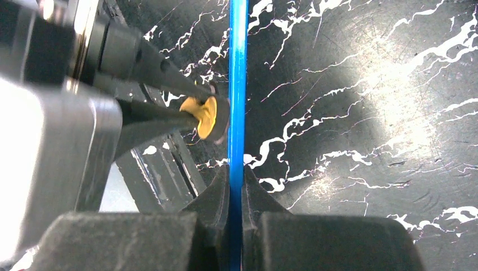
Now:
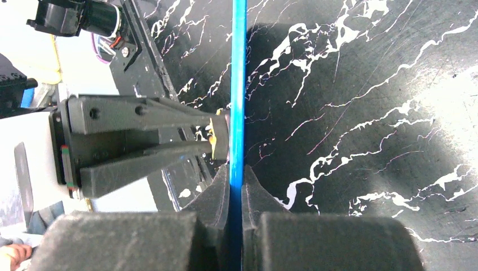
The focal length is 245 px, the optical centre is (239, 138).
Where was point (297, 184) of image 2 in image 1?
[271, 143]
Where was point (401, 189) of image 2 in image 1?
[360, 148]
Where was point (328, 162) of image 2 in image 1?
[301, 124]
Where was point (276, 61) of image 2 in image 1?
[256, 19]
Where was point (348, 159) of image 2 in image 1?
[319, 121]
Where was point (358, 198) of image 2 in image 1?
[324, 155]
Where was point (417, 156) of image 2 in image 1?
[377, 121]
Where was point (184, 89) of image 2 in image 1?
[146, 37]
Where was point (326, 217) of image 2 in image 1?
on the gripper
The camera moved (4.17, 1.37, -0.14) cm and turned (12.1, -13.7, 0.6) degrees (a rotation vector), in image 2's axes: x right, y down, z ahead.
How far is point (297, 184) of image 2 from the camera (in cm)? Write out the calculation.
Same point in image 1: (271, 143)
Lens distortion: small
Corrected for the turn = (271, 143) rotated by (-12.1, 13.7, -0.6) degrees = (336, 197)
Disparity in x = 336 - 297 = 39 px
Pixels from centre = 336 - 239 = 97 px
Depth = (focal length · move right - pixels from centre · move ahead) / disparity = (245 · 4.17 - 97 · (-0.14)) / 39 = (1021.65 - (-13.58)) / 39 = 1035.23 / 39 = 26.5 cm
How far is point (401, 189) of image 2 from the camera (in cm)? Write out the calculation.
Same point in image 1: (360, 148)
Lens distortion: small
Corrected for the turn = (360, 148) rotated by (-12.1, 13.7, -0.6) degrees = (451, 206)
Disparity in x = 451 - 401 = 50 px
Pixels from centre = 451 - 239 = 212 px
Depth = (focal length · move right - pixels from centre · move ahead) / disparity = (245 · 4.17 - 212 · (-0.14)) / 50 = (1021.65 - (-29.68)) / 50 = 1051.33 / 50 = 21.0 cm
